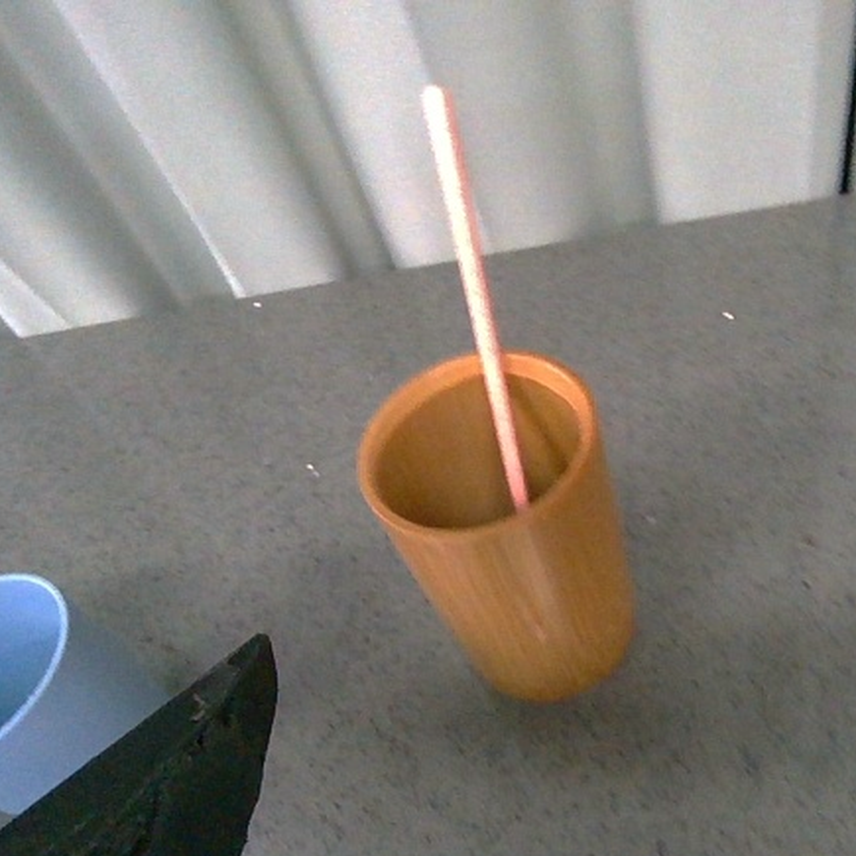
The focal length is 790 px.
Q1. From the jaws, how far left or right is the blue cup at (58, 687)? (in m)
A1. Just about 0.163 metres left.

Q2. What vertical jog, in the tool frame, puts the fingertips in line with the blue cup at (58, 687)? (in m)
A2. 0.121 metres down in the wrist view.

